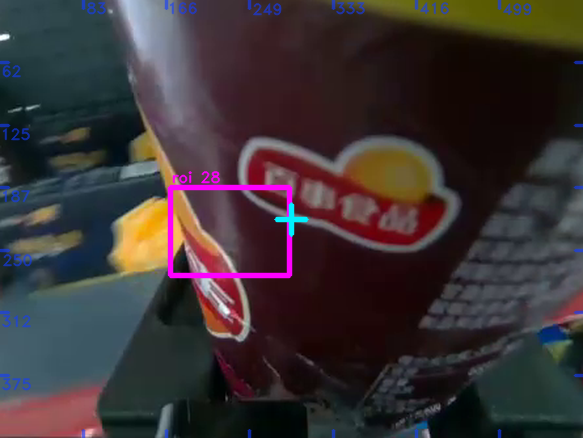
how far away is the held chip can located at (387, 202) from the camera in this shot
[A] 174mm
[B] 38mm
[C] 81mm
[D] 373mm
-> [B]
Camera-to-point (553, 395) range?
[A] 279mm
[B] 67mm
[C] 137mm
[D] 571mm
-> [B]
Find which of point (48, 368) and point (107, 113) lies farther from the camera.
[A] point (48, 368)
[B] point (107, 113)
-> [B]
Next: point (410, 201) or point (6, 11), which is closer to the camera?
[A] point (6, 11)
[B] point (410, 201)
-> [B]
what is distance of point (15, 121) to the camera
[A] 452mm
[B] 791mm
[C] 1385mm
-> [A]
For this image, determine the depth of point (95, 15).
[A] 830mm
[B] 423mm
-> [B]
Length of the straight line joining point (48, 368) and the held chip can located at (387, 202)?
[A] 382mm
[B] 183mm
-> [A]
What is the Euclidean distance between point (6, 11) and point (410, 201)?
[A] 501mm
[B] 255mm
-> [A]
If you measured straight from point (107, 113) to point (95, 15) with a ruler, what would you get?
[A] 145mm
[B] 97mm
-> [B]
